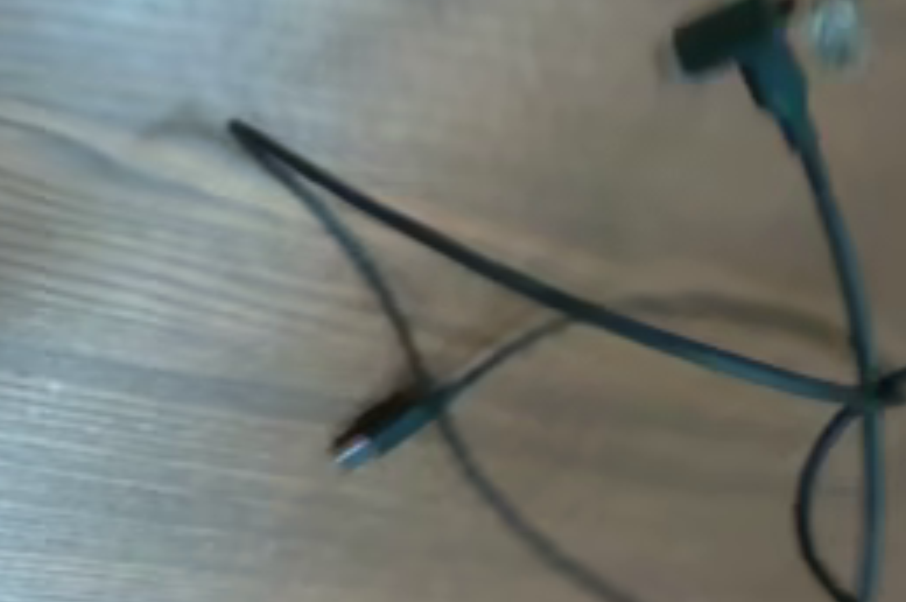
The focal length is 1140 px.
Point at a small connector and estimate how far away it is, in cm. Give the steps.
Position in the image: (400, 414)
Edge pixels: (337, 457), (430, 395)
Size in pixels = √((430 − 337)² + (457 − 395)²) = 112 px
Physical size ≈ 4.1 cm
Depth = focal length × physical size ÷ size in pixels = 1140 × 4.1 ÷ 112 = 41.7 cm
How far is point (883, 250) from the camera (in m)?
0.470
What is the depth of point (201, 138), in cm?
36.0
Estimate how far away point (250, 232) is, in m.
0.375
